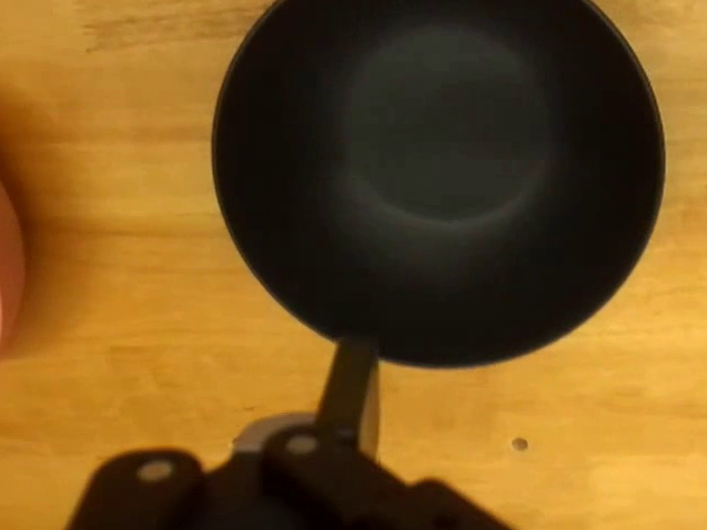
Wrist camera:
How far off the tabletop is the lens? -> Approximately 0.359 meters
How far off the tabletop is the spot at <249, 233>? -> Approximately 0.066 meters
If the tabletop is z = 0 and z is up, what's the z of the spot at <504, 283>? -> Approximately 0.041 meters
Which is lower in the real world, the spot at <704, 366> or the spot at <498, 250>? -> The spot at <704, 366>
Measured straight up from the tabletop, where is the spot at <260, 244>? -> Approximately 0.065 meters
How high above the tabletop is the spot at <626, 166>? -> Approximately 0.050 meters
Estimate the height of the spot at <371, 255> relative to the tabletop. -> Approximately 0.033 meters
